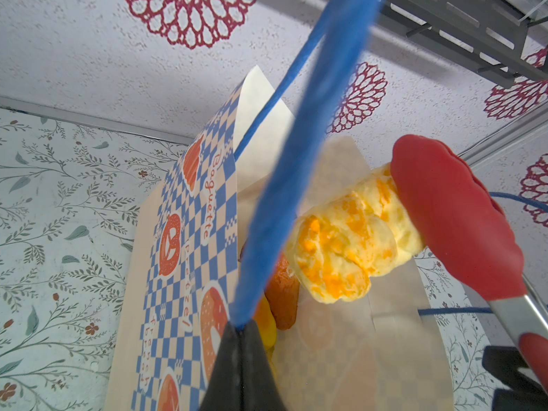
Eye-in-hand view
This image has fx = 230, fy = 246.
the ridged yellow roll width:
8.7 cm
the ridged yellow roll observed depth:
18.1 cm
